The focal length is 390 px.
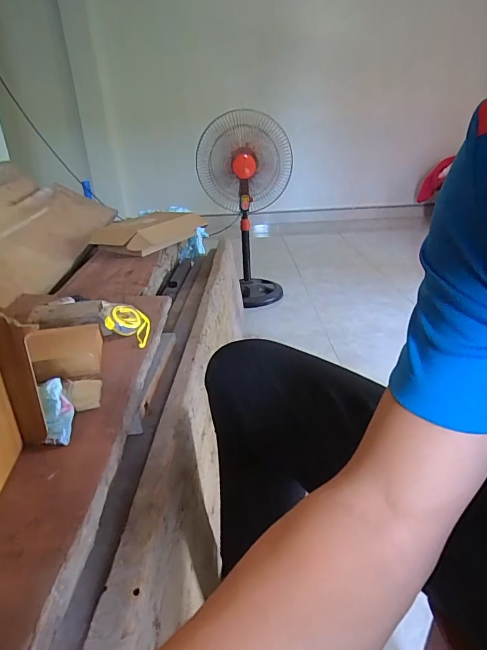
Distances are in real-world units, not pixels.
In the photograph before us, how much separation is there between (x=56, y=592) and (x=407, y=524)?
291 millimetres

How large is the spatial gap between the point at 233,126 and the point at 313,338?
921 mm

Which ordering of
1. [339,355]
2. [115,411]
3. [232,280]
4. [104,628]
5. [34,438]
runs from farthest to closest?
[339,355] → [232,280] → [115,411] → [34,438] → [104,628]

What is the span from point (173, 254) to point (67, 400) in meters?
0.907

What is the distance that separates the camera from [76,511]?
39.9 centimetres

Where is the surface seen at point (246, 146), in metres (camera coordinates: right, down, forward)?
(0.014, -0.740, 1.632)

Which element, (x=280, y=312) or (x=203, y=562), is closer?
(x=203, y=562)

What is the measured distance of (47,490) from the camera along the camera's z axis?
42.2 centimetres

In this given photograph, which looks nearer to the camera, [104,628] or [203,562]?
[104,628]

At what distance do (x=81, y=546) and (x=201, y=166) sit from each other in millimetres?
1543

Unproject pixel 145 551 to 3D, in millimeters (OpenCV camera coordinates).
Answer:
(-106, 243, 423)

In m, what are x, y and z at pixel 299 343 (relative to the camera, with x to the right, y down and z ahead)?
(0.240, 0.080, 1.669)

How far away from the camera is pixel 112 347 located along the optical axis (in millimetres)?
697

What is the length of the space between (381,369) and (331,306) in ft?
1.718

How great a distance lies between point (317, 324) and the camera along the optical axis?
5.741 feet

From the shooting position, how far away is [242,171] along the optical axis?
1584 millimetres

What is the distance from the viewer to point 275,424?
54.3cm

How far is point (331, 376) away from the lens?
1.758 ft

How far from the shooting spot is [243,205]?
5.761ft

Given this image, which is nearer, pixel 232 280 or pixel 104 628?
pixel 104 628

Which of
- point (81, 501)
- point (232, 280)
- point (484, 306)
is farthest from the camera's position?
point (232, 280)

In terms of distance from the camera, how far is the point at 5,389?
442 mm

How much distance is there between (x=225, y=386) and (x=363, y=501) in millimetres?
290
